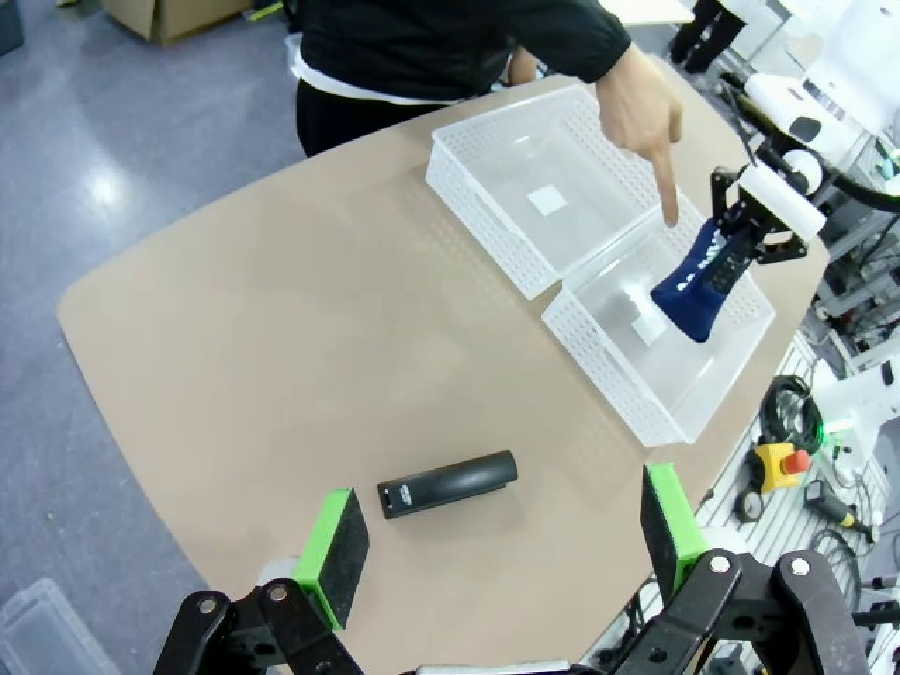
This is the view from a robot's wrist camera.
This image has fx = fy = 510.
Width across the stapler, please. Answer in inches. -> For the stapler, the width is 1.2 inches.
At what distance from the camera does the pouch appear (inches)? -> Seen from the camera, the pouch lies at a depth of 17.6 inches.
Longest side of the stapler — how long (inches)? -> The actual length of the stapler is close to 4.7 inches.
